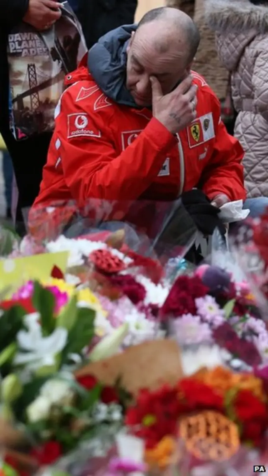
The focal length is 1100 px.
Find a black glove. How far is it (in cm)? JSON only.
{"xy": [202, 212], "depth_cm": 273.6}
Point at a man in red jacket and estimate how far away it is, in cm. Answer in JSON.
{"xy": [141, 122], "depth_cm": 284.1}
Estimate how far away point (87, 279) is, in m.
2.067
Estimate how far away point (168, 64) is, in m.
2.723
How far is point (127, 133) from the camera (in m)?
2.820
